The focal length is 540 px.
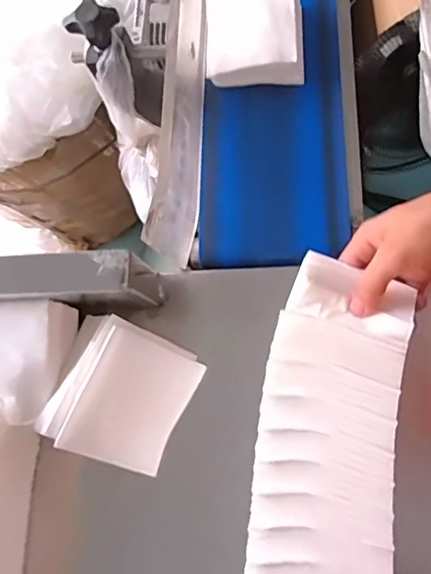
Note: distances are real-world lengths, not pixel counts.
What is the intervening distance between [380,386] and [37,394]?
27.0 centimetres

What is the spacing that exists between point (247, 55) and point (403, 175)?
866 mm

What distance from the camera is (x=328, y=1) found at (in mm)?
547

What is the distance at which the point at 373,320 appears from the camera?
0.419 meters

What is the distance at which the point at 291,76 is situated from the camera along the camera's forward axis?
514mm

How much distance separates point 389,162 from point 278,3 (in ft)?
2.730

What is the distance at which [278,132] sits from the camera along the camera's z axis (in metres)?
0.538

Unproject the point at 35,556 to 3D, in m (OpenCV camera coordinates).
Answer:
(-0.138, 0.209, 0.499)

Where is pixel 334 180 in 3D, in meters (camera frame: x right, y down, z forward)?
(0.125, -0.112, 0.523)

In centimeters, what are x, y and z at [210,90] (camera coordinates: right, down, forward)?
(-0.1, -21.1, 54.2)

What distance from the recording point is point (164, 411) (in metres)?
0.489

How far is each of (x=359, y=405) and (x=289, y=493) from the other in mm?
74

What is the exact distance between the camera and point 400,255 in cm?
37.7

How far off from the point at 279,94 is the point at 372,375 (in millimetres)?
304

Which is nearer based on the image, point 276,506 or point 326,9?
point 276,506

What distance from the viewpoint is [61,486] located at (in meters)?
0.512

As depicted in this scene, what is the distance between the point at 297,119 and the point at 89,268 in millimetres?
263

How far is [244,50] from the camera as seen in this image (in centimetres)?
51.6

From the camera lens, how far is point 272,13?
1.663ft
